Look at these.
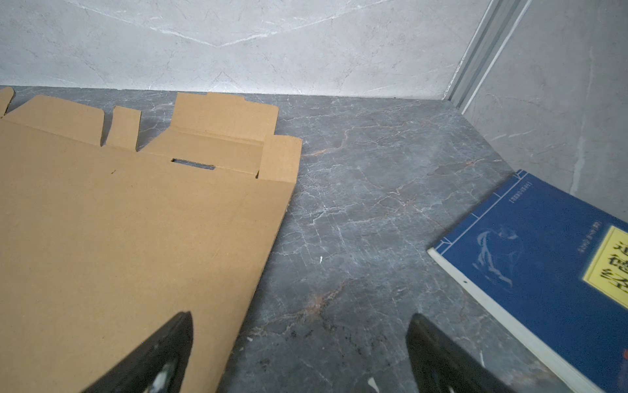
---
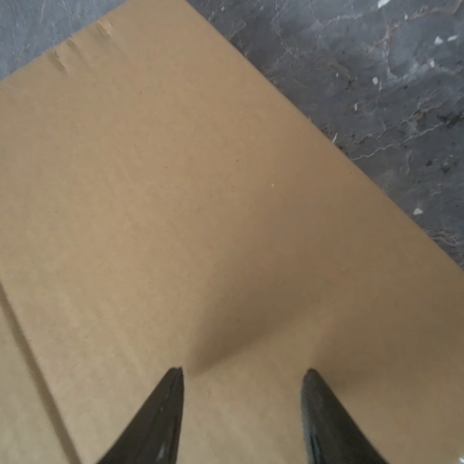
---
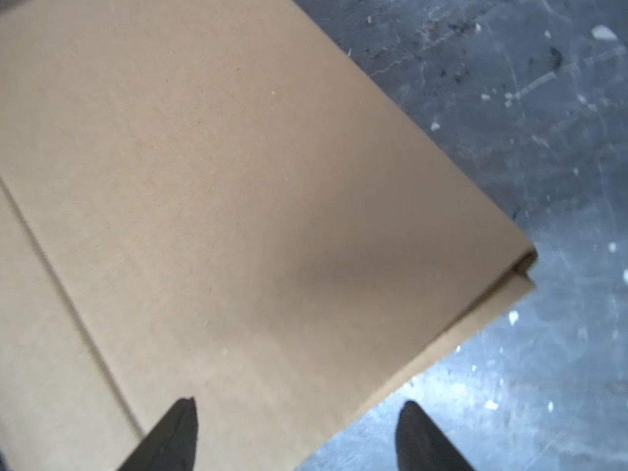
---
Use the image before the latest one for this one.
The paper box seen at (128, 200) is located 87 millimetres from the end effector's fingertips.
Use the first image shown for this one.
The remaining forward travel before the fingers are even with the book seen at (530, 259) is 83 millimetres.
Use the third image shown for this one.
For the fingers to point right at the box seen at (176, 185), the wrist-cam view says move up.
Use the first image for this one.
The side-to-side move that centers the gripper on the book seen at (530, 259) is 200 millimetres right.
